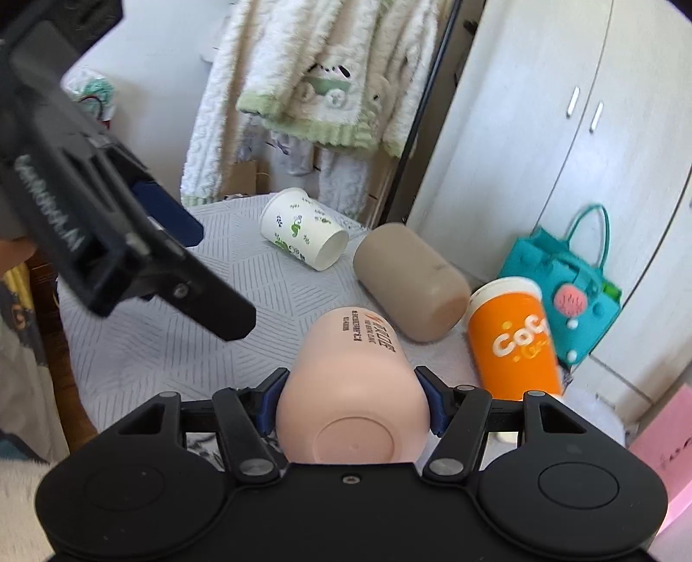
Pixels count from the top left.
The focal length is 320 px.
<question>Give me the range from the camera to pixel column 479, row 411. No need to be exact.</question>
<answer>8 cm</answer>
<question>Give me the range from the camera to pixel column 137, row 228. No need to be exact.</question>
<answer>7 cm</answer>
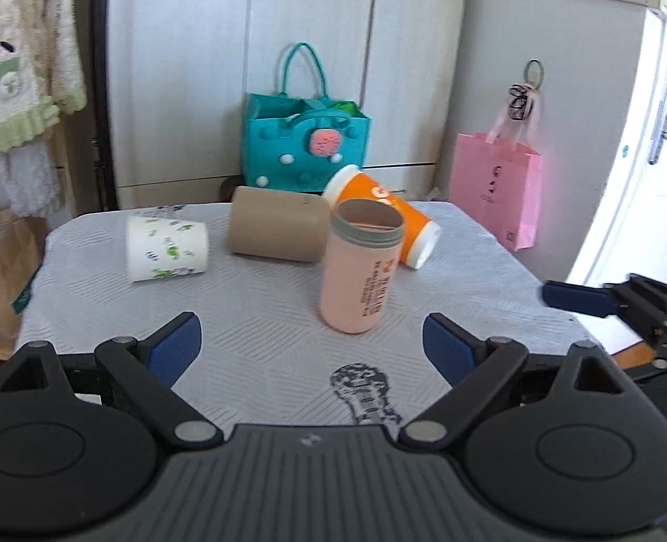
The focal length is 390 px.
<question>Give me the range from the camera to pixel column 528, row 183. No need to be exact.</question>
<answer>89 cm</answer>
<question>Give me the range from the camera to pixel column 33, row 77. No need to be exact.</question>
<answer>48 cm</answer>
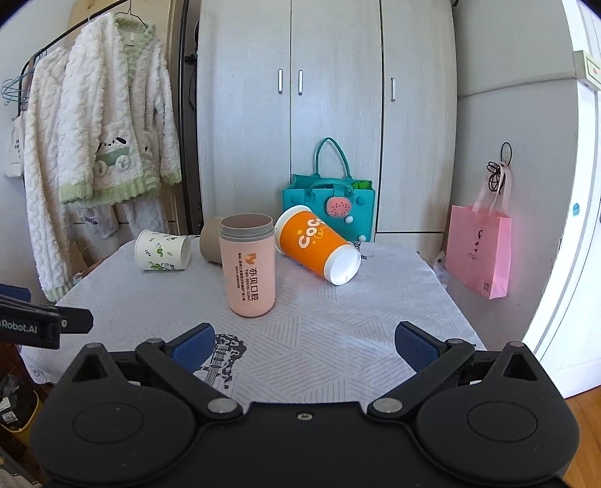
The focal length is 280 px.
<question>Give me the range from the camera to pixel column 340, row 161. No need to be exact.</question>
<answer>101 cm</answer>
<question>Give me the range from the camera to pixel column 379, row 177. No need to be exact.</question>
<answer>105 cm</answer>
